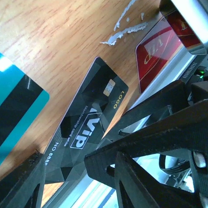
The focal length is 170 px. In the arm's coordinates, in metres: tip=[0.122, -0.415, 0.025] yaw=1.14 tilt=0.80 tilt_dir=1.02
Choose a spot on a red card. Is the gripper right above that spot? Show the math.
Red card: at (157, 54)
Going straight down, the gripper lands at: (60, 146)
Error right in the picture ≈ 0.109 m
Error up in the picture ≈ 0.037 m
Picture right, in the arm's axes = (cos(yaw), sin(yaw)) = (cos(1.14), sin(1.14)) = (0.418, 0.909)
Picture up, in the arm's axes = (-sin(yaw), cos(yaw)) = (-0.909, 0.418)
Move = error right × picture right + error up × picture up = 0.109 × (0.418, 0.909) + 0.037 × (-0.909, 0.418) = (0.012, 0.115) m
Goal = tip + move = (0.122, -0.415) + (0.012, 0.115) = (0.134, -0.300) m
Length of the move = √(0.012² + 0.115²) = 0.116 m
Lined up (within 0.02 m)? 0.116 ≥ 0.02, so no
